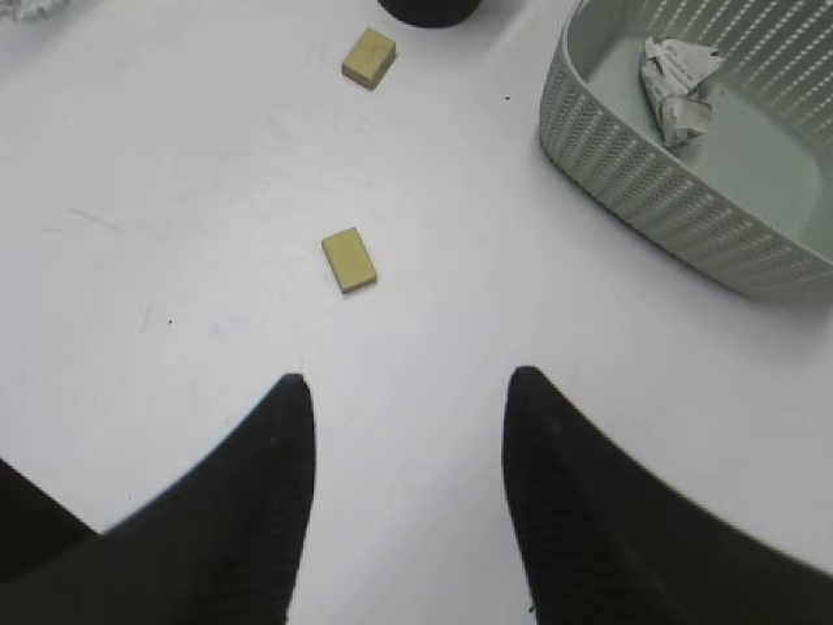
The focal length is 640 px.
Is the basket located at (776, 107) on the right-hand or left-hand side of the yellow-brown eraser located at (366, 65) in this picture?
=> right
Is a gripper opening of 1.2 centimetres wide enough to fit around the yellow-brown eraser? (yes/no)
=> No
